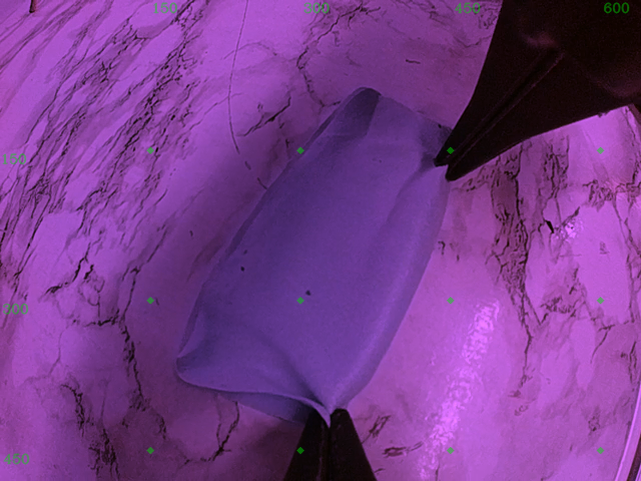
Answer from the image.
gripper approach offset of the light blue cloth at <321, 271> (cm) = 3.6
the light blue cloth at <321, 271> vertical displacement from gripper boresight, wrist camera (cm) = 3.3 up
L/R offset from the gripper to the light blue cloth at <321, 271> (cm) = 0.3 to the left
